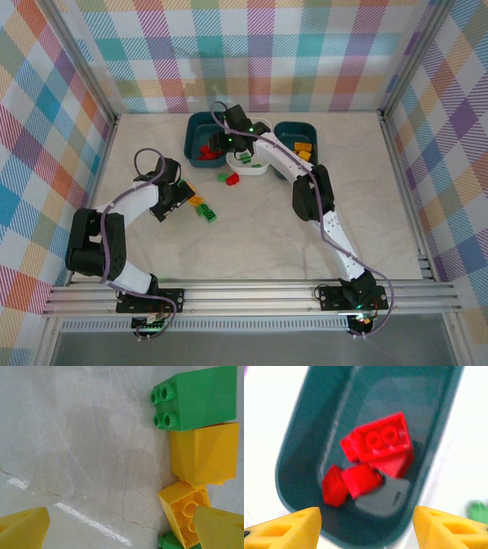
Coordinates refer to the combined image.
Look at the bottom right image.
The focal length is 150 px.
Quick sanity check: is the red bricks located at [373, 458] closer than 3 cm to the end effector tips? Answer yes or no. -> no
